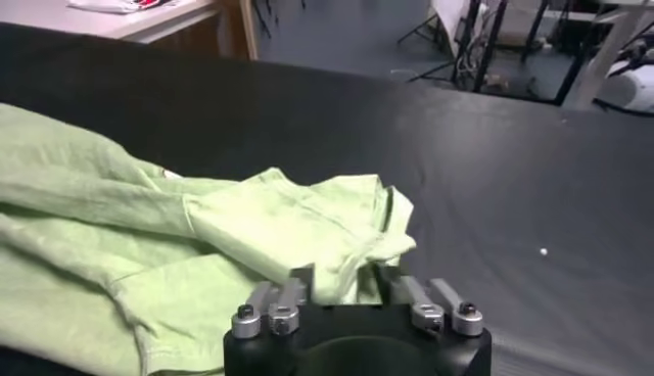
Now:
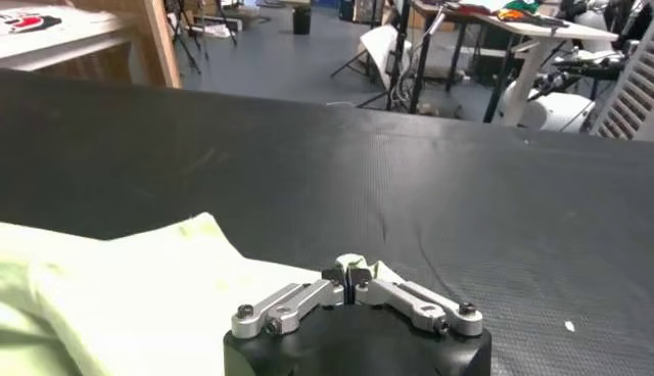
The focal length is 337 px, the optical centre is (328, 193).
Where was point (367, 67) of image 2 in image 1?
[436, 34]
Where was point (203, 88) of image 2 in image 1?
[275, 55]
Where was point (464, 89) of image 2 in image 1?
[542, 59]
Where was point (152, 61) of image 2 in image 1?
[237, 32]
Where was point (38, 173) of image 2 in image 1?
[184, 126]
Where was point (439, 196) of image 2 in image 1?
[474, 161]
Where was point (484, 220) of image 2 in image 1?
[506, 181]
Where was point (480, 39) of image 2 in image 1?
[570, 2]
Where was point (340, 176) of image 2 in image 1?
[396, 141]
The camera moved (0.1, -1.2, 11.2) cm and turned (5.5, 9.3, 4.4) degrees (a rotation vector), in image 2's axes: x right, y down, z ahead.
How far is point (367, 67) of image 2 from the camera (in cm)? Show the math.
In image 1: (436, 34)
Lens distortion: small
Corrected for the turn = (436, 34) rotated by (-5.5, -9.3, -4.4) degrees = (365, 71)
Disparity in y = 71 - 67 = 4 px, too small to triangulate
Depth: about 325.0 cm
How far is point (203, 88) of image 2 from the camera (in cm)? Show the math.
In image 1: (275, 55)
Lens distortion: small
Corrected for the turn = (275, 55) rotated by (-5.5, -9.3, -4.4) degrees = (210, 93)
Disparity in x = 210 - 203 = 7 px, too small to triangulate
Depth: about 281.3 cm
